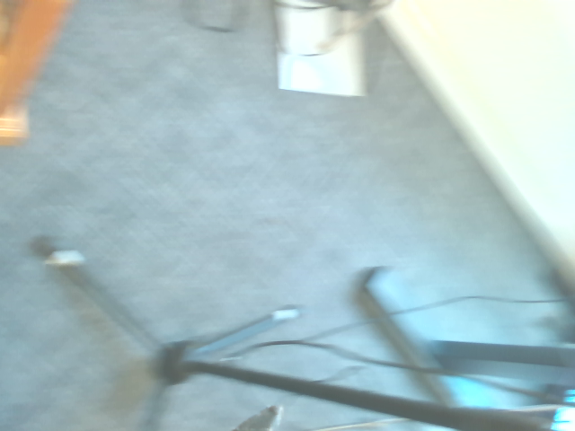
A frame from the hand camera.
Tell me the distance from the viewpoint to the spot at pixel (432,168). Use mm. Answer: About 1548 mm
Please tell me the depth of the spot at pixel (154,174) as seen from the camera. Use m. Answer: About 1.075 m
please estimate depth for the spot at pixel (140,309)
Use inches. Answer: About 40.5 in
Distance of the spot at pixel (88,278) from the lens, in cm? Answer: About 97.2 cm
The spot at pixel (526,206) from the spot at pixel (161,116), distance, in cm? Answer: About 116.9 cm
